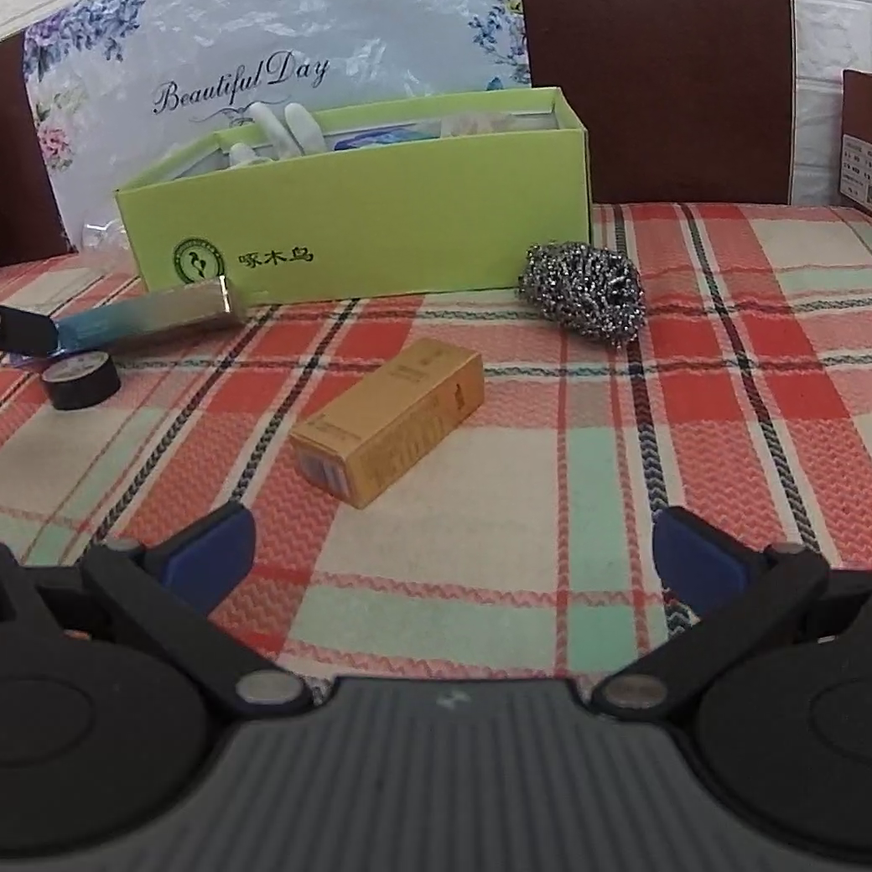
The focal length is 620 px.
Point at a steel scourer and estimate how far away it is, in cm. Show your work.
Pixel: (582, 291)
Edges: (571, 332), (599, 247)
Apparent size = sqrt((599 - 571)^2 + (332 - 247)^2) = 89 px
Physical size ≈ 4.3 cm
Distance from the camera = focal length * physical size / apparent size = 620 * 4.3 / 89 = 30.0 cm
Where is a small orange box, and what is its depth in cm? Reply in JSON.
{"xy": [389, 418], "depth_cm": 21.8}
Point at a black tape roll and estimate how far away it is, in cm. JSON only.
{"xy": [83, 381], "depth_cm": 28.5}
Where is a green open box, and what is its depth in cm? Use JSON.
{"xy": [366, 234], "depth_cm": 33.4}
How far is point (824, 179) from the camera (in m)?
0.449
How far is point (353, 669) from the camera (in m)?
0.156
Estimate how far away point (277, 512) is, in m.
0.214
